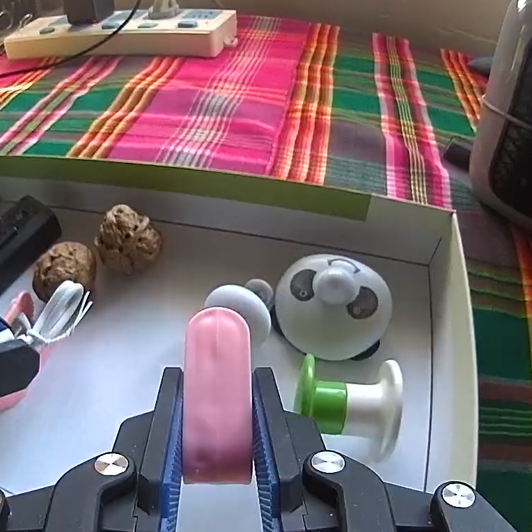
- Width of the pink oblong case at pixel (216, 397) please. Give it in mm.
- It measures about 17 mm.
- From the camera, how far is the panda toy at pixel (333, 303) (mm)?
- Depth: 151 mm.
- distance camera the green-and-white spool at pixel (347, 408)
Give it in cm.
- About 11.9 cm from the camera.
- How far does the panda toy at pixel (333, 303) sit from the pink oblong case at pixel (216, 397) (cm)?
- It's about 6.7 cm.
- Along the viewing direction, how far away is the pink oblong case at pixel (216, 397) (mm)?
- Looks like 104 mm.
